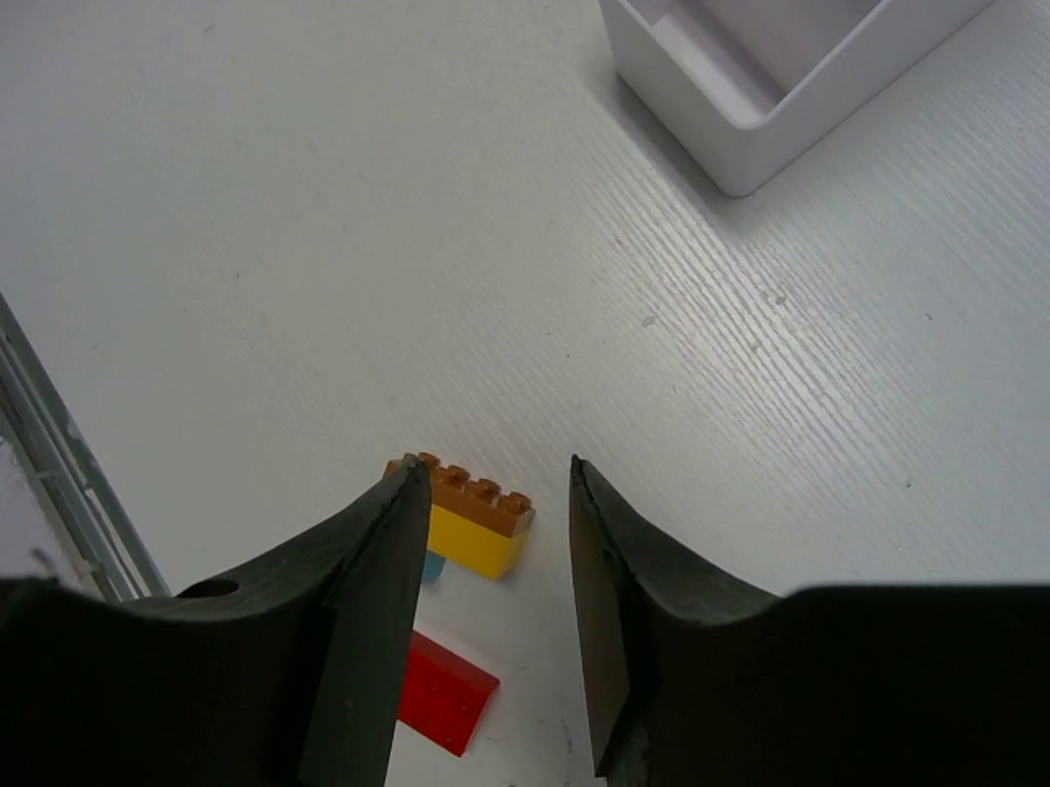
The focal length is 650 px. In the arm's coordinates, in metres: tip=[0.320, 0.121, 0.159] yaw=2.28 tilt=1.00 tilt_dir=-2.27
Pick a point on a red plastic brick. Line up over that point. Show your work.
Red plastic brick: at (447, 692)
Where the gripper would land: (588, 469)
Error right in the picture ≈ -0.060 m
Error up in the picture ≈ -0.100 m
Picture right, in the arm's axes = (cos(yaw), sin(yaw)) = (cos(2.28), sin(2.28)) = (-0.651, 0.759)
Picture up, in the arm's axes = (-sin(yaw), cos(yaw)) = (-0.759, -0.651)
Move = error right * picture right + error up * picture up = -0.060 * (-0.651, 0.759) + (-0.100) * (-0.759, -0.651) = (0.115, 0.020) m
Target = tip + move = (0.320, 0.121) + (0.115, 0.020) = (0.435, 0.141) m
Length of the move = sqrt(0.115^2 + 0.020^2) = 0.117 m
Lined up before the move (within 0.02 m)? 0.117 >= 0.02, so no
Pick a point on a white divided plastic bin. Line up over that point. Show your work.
White divided plastic bin: at (748, 81)
Where the gripper would land: (588, 469)
Error right in the picture ≈ 0.073 m
Error up in the picture ≈ 0.171 m
Picture right, in the arm's axes = (cos(yaw), sin(yaw)) = (cos(2.28), sin(2.28)) = (-0.651, 0.759)
Picture up, in the arm's axes = (-sin(yaw), cos(yaw)) = (-0.759, -0.651)
Move = error right * picture right + error up * picture up = 0.073 * (-0.651, 0.759) + 0.171 * (-0.759, -0.651) = (-0.177, -0.056) m
Target = tip + move = (0.320, 0.121) + (-0.177, -0.056) = (0.143, 0.065) m
Length of the move = sqrt((-0.177)^2 + (-0.056)^2) = 0.186 m
Lined up before the move (within 0.02 m)? 0.186 >= 0.02, so no
